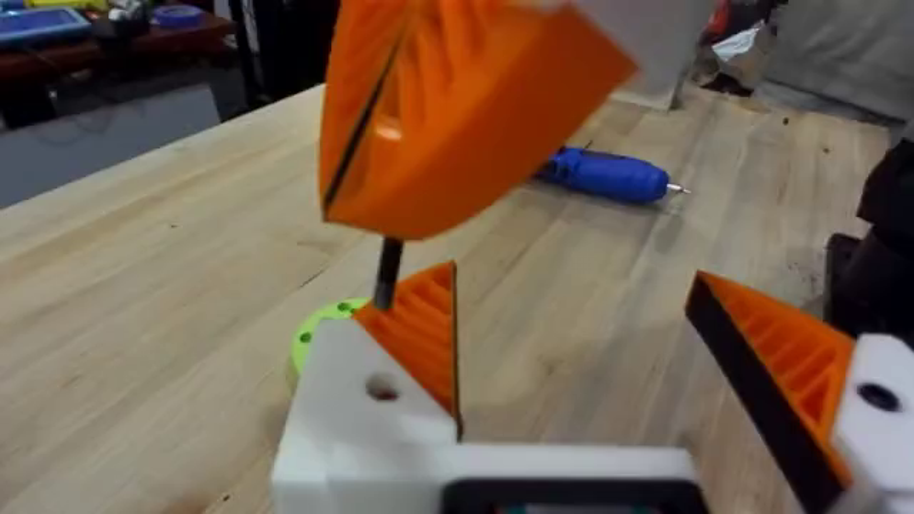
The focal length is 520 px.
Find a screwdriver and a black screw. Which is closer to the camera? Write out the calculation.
Screwdriver: at (610, 176), depth ≈ 55.1 cm
Black screw: at (874, 393), depth ≈ 11.0 cm
Comparison: 11.0 < 55.1
Closer to the camera: black screw
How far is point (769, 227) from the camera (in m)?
0.543
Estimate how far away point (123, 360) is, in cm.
36.8
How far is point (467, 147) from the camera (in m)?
0.078
